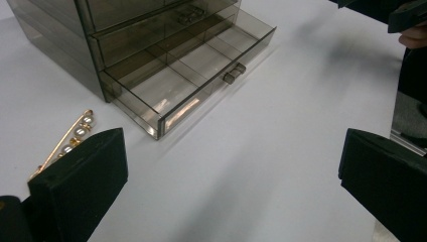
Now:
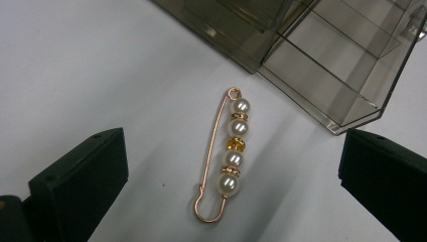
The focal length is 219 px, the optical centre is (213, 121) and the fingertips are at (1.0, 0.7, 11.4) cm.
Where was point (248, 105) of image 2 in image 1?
[92, 119]
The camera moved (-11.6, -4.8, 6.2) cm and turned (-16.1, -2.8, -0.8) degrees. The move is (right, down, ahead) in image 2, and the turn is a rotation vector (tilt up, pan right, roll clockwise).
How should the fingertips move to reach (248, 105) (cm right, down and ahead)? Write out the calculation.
Same point in image 1: (92, 119)
Lens distortion: small
Without the rotation = (92, 119) rotated by (16.1, 2.8, 0.8) degrees = (101, 55)
Disparity in x = 101 − 248 = -147 px
Pixels from centre = 101 − 213 = -112 px
Depth = (focal length × move right − pixels from centre × move ahead) ÷ disparity = (219 × (-11.6) − (-112) × 6.2) ÷ (-147) = (-2540.4 − (-694.4)) ÷ (-147) = -1846 ÷ (-147) = 12.6 cm
Right of the camera = (x − centre x) × depth ÷ focal length = (248 − 213) × 12.6 ÷ 219 = 2.0 cm
Down from the camera = (y − centre y) × depth ÷ focal length = (105 − 121) × 12.6 ÷ 219 = -0.9 cm
From the fingertips = (right, down, depth) − fingertips = (2.0, -0.9, 12.6) − (1.0, 0.7, 11.4) = (1.0, -1.6, 1.2) cm
Between the fingers? no
